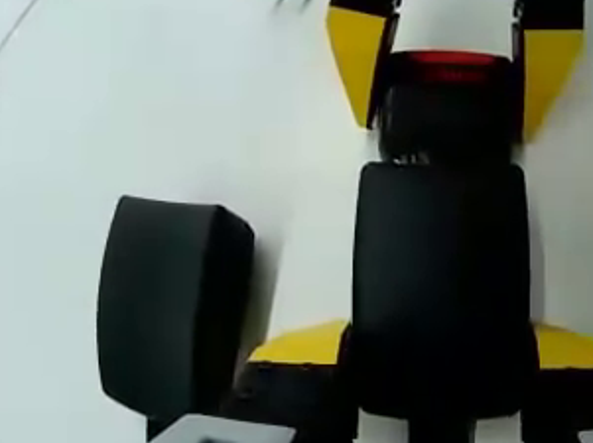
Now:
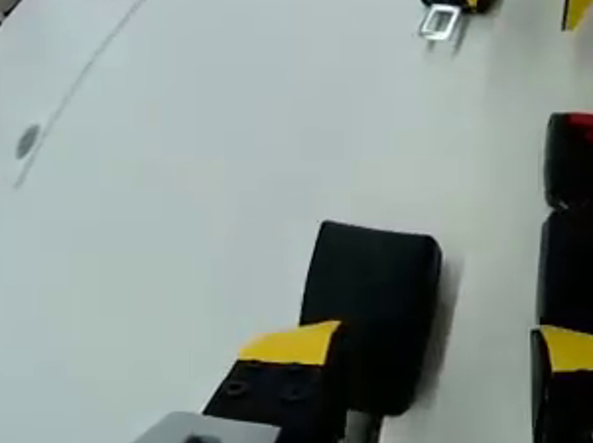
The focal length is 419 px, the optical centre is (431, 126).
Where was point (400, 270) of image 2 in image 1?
[192, 245]
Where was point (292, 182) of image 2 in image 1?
[127, 159]
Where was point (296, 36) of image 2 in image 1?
[153, 11]
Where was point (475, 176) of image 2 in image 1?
[308, 135]
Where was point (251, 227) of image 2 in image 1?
[88, 210]
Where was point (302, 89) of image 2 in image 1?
[148, 63]
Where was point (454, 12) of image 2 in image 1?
out of view
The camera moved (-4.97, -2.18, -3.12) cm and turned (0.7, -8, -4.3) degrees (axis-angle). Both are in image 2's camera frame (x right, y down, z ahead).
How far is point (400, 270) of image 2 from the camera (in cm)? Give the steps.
Same point in image 1: (192, 245)
Lens distortion: too large to triangulate
Depth by eye: about 15.2 cm
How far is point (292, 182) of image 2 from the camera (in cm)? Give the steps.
Same point in image 1: (127, 159)
Lens distortion: too large to triangulate
Depth by eye: about 21.3 cm
